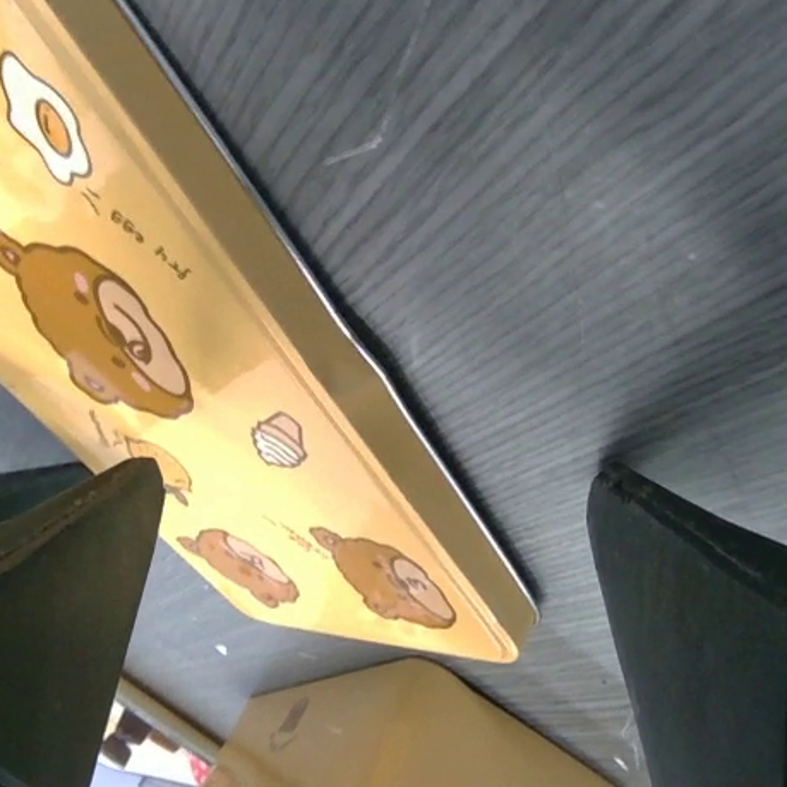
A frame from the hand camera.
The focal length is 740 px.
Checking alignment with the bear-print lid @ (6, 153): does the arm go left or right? left
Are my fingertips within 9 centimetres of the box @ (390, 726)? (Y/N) N.
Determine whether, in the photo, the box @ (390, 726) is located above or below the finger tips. Below.
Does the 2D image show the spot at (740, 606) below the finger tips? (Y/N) Y.
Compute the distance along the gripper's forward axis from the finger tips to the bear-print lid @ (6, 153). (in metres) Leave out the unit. 0.038
